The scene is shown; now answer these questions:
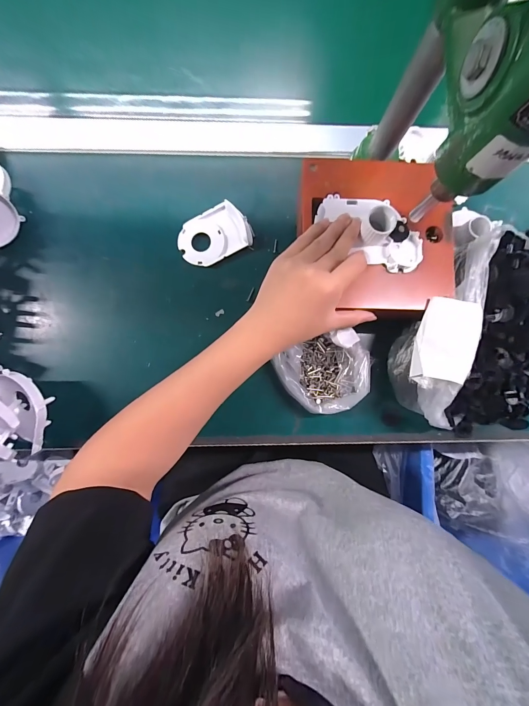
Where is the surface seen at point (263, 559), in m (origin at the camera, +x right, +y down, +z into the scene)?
(0.000, 0.159, 0.234)

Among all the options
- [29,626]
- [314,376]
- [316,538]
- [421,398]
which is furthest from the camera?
[314,376]

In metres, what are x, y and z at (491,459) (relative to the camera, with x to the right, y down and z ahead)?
(0.454, 0.213, 0.607)

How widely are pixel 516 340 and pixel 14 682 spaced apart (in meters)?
0.462

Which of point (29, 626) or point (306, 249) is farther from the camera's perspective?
point (306, 249)

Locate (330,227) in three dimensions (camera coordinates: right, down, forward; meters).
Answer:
(0.062, -0.119, 0.286)

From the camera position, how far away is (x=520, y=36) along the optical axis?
13.6cm

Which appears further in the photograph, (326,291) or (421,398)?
(421,398)

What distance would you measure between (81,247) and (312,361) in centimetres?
29.9

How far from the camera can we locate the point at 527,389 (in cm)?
34.7

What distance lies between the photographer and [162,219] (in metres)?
0.360

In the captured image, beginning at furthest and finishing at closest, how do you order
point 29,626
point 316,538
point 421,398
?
point 421,398 → point 316,538 → point 29,626

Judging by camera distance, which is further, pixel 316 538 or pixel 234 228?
pixel 234 228

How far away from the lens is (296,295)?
0.258 m

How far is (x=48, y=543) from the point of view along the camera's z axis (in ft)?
0.697

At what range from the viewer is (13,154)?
14.08 inches

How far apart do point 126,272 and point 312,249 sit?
8.71 inches

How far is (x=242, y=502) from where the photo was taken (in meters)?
0.298

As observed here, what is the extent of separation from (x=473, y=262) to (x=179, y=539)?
372 mm

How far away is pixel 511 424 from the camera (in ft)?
1.177

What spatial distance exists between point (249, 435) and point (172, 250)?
0.764 feet

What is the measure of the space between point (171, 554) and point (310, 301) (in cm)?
22.7

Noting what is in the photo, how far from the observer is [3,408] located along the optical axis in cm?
29.2
